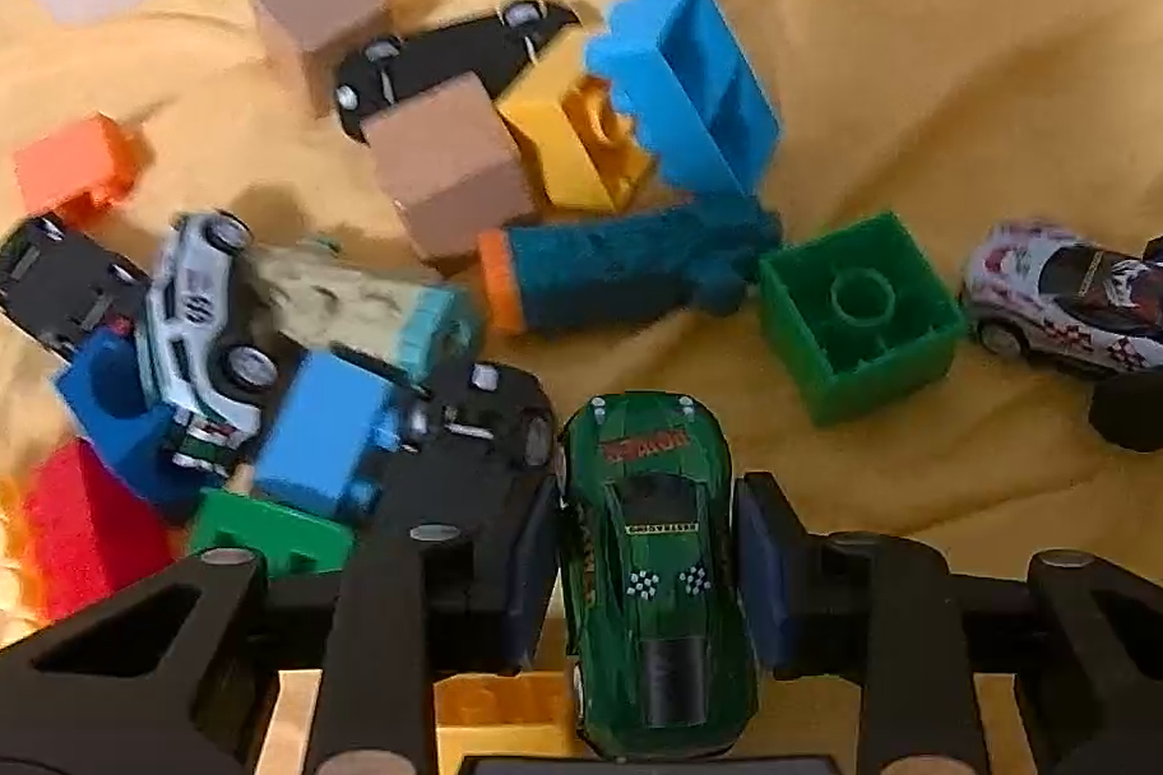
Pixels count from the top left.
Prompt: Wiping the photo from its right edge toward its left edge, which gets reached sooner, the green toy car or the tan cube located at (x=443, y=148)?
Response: the green toy car

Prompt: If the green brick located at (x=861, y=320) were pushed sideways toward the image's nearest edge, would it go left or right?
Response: right

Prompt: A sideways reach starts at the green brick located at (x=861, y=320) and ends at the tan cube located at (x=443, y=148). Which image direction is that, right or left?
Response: left

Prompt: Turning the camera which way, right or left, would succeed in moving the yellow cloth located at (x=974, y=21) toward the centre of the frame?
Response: right

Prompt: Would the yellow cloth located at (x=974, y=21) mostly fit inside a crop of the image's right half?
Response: yes

